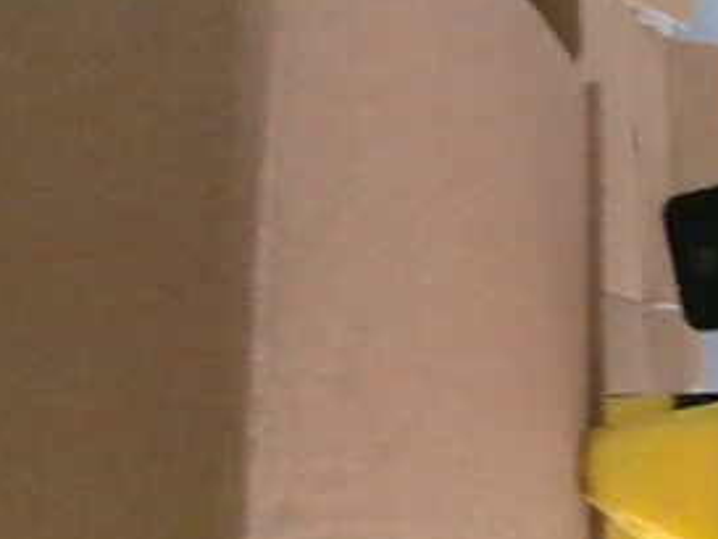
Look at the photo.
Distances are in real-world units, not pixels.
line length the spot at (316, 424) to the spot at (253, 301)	0.8 in
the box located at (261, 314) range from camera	4.6 in
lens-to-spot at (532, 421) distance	8.0 in
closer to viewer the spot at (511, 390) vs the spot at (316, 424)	the spot at (316, 424)
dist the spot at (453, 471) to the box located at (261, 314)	2.4 in
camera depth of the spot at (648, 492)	8.9 in
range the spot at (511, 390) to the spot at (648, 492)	2.2 in
